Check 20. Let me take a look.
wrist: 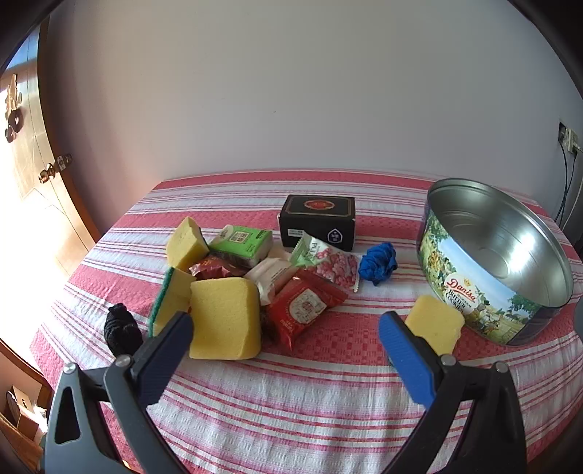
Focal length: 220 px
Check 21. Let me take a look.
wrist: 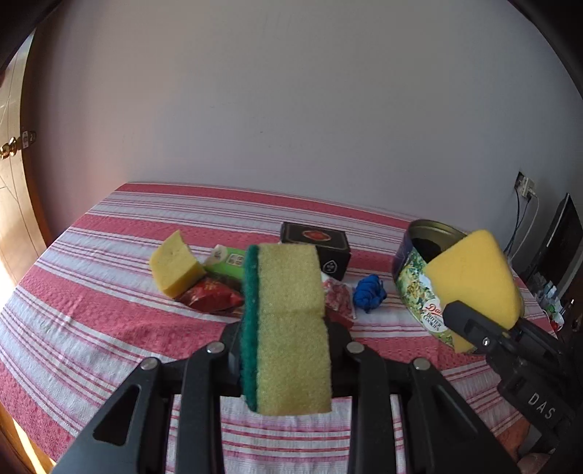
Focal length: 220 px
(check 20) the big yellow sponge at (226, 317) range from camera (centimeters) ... 16.5
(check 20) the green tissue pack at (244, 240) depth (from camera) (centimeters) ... 24.7
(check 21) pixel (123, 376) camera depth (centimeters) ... 12.8
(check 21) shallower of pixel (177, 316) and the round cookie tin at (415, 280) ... pixel (177, 316)
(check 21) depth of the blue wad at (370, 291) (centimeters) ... 23.7
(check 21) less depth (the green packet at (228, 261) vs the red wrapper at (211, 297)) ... red wrapper
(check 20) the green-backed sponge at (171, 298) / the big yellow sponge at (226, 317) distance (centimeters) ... 4.7
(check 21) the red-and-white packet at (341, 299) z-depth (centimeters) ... 23.6
